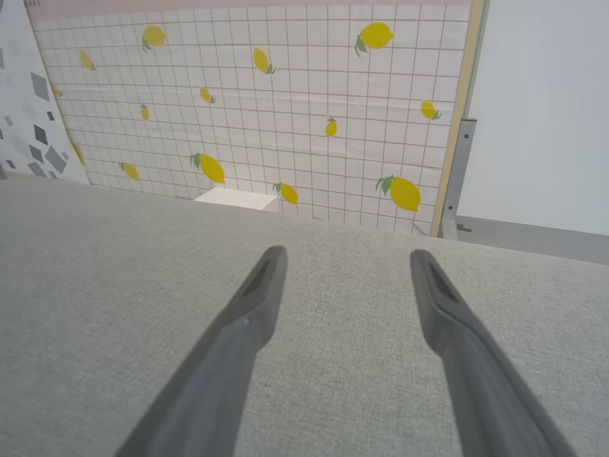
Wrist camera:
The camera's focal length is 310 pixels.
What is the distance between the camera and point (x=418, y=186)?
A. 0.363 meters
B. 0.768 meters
B. 0.768 meters
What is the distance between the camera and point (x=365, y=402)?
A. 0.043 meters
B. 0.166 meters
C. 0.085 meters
B. 0.166 meters
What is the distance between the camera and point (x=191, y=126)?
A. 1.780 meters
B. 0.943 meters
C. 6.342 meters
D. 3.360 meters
B. 0.943 meters
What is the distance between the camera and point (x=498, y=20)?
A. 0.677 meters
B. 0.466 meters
A. 0.677 meters
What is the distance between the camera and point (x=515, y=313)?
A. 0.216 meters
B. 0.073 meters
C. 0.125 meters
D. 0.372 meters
A. 0.216 meters
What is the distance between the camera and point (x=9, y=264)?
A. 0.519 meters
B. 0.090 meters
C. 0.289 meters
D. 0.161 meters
C. 0.289 meters
